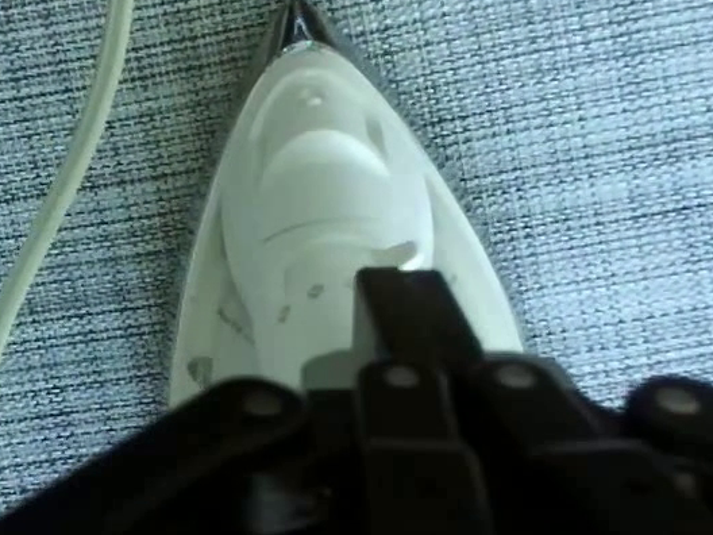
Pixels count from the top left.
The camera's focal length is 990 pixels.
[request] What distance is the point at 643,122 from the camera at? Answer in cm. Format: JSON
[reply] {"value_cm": 28.7}
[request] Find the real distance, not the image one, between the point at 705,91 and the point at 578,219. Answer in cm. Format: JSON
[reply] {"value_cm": 4.9}
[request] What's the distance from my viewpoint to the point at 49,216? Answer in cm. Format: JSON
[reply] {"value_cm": 28.6}
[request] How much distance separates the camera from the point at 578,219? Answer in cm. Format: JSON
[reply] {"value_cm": 29.1}
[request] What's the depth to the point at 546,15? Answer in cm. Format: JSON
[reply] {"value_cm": 28.1}
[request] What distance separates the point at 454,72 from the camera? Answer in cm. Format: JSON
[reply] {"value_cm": 28.4}
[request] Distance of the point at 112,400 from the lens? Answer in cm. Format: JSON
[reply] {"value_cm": 30.3}
